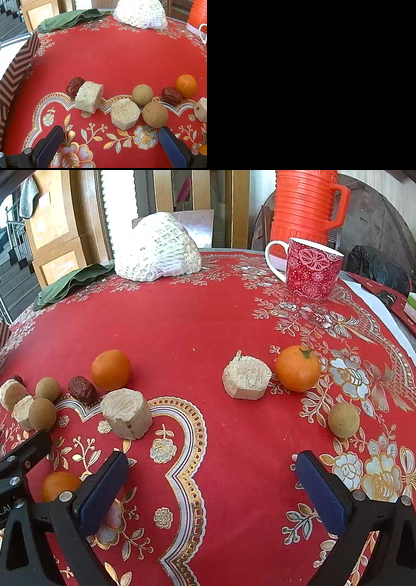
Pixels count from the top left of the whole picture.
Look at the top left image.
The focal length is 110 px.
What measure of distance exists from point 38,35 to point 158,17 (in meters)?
0.371

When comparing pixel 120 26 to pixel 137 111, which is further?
pixel 120 26

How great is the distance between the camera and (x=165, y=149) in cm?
8.0

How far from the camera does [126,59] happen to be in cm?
18.8

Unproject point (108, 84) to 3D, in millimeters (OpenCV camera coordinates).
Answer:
(6, 0, 153)

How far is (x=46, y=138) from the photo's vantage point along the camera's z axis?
0.081 m

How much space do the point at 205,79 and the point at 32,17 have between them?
1.270m

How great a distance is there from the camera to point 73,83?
0.437 ft

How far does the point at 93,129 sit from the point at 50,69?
0.131 m

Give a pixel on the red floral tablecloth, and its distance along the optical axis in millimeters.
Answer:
(122,59), 188 millimeters

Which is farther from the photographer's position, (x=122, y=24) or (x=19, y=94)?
(x=122, y=24)

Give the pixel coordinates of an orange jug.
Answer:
(205, 1)

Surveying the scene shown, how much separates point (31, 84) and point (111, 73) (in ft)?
0.431

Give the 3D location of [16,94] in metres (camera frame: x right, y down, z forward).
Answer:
(-0.147, 0.013, 0.152)

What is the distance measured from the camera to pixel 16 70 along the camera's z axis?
0.134 meters

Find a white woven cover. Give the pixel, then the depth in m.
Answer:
[140,12], 0.251 m

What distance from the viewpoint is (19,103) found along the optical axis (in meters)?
0.139

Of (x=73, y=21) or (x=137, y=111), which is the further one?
(x=73, y=21)

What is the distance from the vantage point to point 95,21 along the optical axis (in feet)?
1.102

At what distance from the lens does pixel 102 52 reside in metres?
0.204
